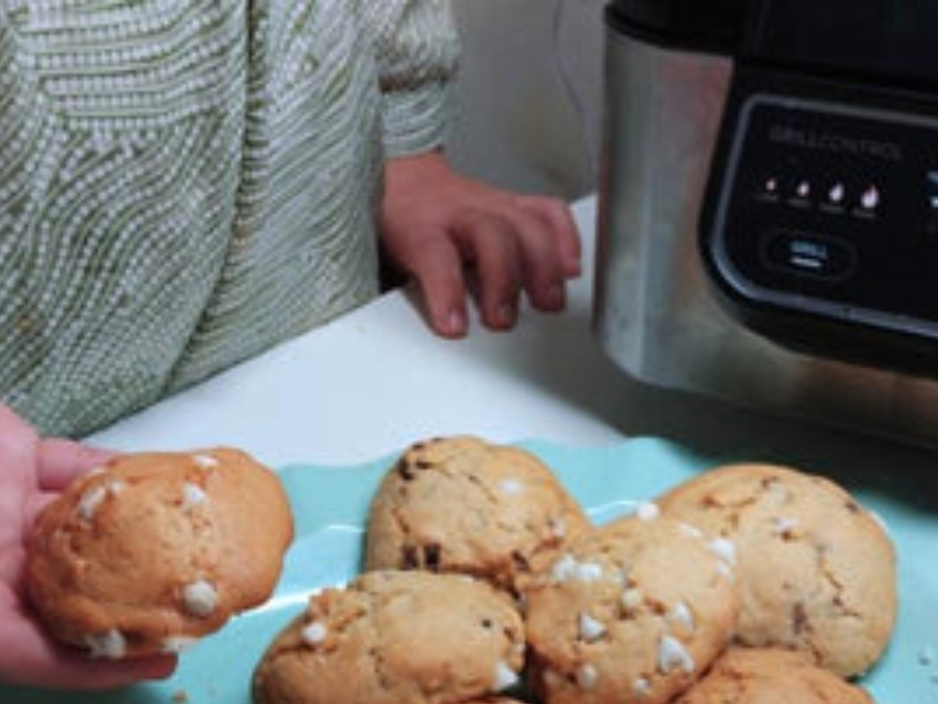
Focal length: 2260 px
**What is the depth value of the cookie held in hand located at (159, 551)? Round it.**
Somewhere near 59 centimeters.

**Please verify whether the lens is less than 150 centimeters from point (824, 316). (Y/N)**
Y

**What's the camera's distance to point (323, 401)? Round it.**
Roughly 82 centimeters.

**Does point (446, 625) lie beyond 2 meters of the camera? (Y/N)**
N

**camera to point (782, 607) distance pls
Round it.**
It's roughly 65 centimeters from the lens.

